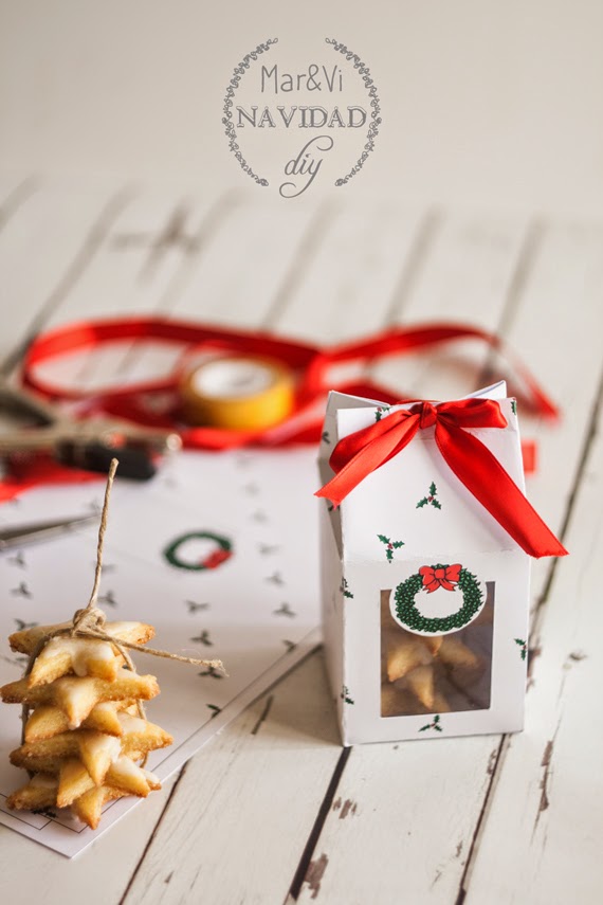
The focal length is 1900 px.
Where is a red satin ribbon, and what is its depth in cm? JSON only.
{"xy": [259, 346], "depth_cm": 90.5}
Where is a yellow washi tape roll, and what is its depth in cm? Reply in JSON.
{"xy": [237, 393], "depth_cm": 84.6}
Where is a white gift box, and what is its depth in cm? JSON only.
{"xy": [421, 589], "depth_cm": 61.7}
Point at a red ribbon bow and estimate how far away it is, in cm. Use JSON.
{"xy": [454, 454], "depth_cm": 60.9}
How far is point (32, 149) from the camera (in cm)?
114.9
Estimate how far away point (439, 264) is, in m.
0.98
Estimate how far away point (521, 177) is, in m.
1.04
